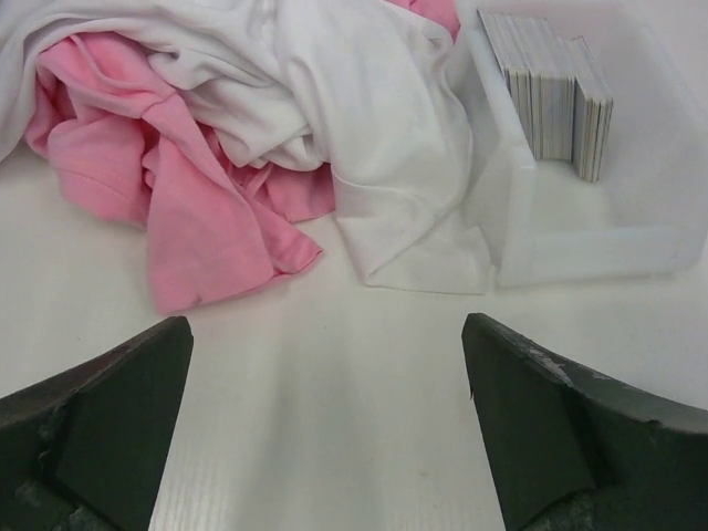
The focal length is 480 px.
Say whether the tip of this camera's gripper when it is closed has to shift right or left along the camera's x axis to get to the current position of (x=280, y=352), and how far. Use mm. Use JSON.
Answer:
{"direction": "left", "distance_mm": 32}

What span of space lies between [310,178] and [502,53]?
0.134 metres

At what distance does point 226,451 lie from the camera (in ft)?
0.772

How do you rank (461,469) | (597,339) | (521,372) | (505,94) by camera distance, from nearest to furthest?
1. (521,372)
2. (461,469)
3. (505,94)
4. (597,339)

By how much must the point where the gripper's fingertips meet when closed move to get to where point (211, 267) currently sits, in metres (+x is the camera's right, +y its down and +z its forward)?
(-0.066, -0.018, 0.097)

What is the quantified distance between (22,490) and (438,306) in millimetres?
241

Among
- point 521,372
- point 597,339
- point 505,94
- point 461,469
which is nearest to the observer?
point 521,372

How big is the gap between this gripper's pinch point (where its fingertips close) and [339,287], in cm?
13.5

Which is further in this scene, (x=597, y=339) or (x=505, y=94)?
(x=597, y=339)

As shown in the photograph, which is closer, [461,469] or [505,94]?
[461,469]

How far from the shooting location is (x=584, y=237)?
10.50 inches

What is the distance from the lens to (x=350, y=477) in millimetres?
237

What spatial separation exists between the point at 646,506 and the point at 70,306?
27.8 centimetres

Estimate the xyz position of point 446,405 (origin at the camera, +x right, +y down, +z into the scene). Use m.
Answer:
(0.050, 0.076, 0.259)

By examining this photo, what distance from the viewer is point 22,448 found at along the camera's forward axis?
0.215 ft

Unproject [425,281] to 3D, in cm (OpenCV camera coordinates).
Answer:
(4.2, 1.0, 28.9)

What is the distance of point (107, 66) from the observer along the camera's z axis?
231 mm

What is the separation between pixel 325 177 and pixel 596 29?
0.206m

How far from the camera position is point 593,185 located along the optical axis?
341mm

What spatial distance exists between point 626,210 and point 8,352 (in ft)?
1.256

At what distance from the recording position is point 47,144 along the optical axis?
0.277 meters

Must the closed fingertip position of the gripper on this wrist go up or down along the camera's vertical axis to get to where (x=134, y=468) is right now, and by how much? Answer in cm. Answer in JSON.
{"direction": "down", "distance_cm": 2.6}

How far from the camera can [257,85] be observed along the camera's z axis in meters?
0.252

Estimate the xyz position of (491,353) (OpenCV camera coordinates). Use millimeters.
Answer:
(36, 23, 125)

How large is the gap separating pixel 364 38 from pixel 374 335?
17.1cm

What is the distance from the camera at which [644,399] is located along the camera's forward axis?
0.085 meters
